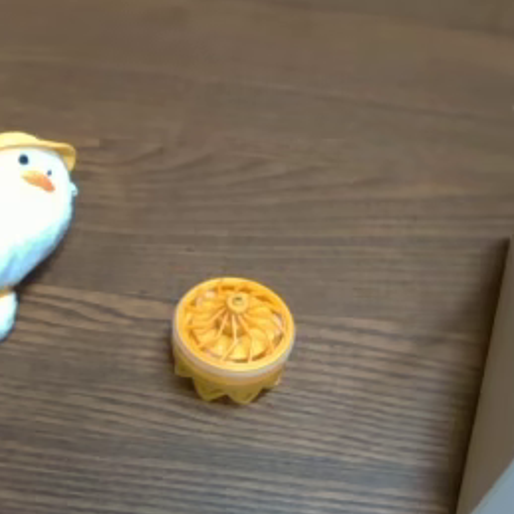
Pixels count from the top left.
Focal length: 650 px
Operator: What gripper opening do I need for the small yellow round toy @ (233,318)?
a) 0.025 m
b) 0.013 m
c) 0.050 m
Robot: c) 0.050 m
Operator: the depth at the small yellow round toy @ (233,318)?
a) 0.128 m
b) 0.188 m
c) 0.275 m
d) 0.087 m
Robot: c) 0.275 m
